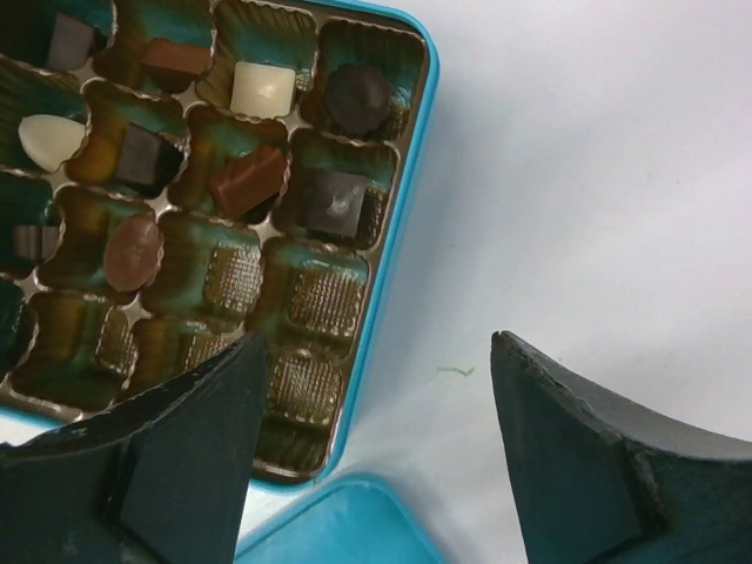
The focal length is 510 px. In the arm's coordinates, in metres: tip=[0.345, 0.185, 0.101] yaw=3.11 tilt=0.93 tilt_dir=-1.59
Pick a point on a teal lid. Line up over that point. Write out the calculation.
Teal lid: at (349, 525)
Spot straight below the gripper: (383, 328)
Error right in the image ≈ -0.015 m
Error up in the image ≈ -0.092 m
Image right, in the arm's axes = (cos(yaw), sin(yaw)) = (cos(3.11), sin(3.11)) = (-1.000, 0.032)
Image up, in the arm's axes = (-sin(yaw), cos(yaw)) = (-0.032, -1.000)
Move = error right × image right + error up × image up = -0.015 × (-1.000, 0.032) + (-0.092) × (-0.032, -1.000) = (0.018, 0.092) m
Goal = tip + move = (0.345, 0.185) + (0.018, 0.092) = (0.363, 0.277) m
Distance to move = √(0.018² + 0.092²) = 0.094 m
Already lined up (within 0.02 m)? 0.094 ≥ 0.02, so no
